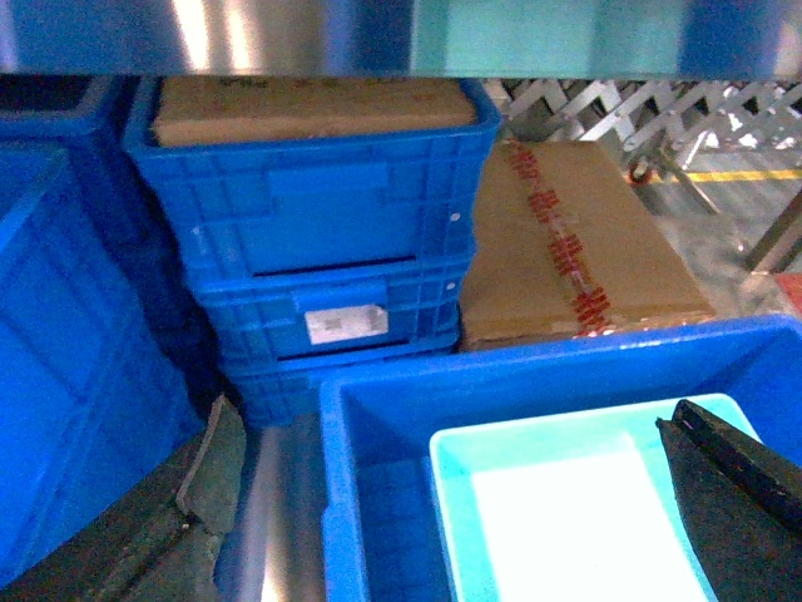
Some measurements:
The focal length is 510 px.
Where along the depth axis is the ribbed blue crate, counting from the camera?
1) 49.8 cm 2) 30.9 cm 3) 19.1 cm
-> 1) 49.8 cm
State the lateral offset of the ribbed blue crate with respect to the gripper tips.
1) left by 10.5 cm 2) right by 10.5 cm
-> 1) left by 10.5 cm
